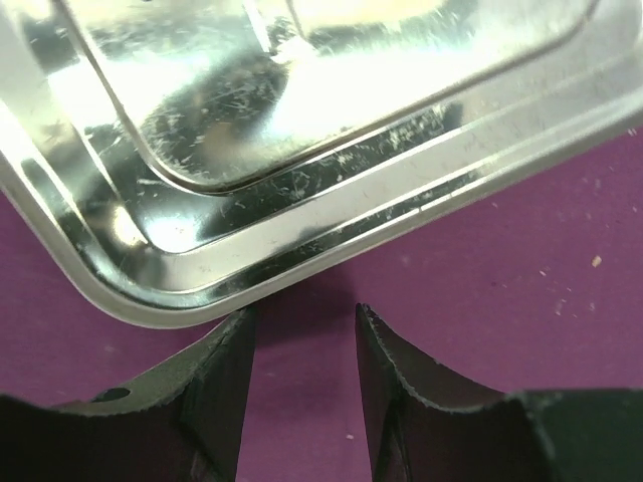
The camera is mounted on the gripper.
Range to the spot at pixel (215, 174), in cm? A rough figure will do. roughly 13 cm
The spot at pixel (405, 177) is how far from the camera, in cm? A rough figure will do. roughly 14 cm
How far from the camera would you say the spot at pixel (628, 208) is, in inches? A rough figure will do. roughly 7 in
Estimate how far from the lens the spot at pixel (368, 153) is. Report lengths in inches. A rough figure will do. roughly 5 in
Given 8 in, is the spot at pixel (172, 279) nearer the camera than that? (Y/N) Y
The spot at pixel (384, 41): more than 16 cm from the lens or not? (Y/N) N
